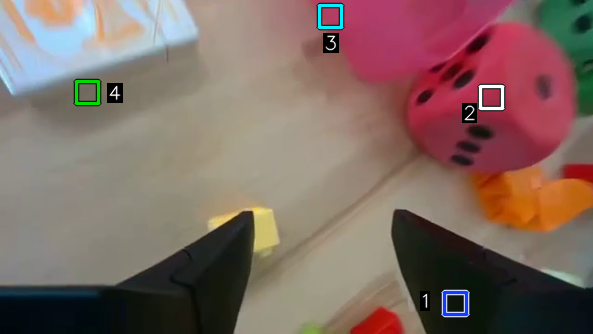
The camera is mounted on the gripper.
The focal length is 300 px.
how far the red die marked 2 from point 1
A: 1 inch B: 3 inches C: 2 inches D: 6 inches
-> D: 6 inches
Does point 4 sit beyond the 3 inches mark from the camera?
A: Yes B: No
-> A: Yes
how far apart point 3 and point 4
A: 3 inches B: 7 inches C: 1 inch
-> B: 7 inches
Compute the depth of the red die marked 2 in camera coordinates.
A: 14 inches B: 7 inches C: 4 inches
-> B: 7 inches
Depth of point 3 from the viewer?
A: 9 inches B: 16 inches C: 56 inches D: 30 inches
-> A: 9 inches
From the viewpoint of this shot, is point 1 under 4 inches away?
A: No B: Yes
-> B: Yes
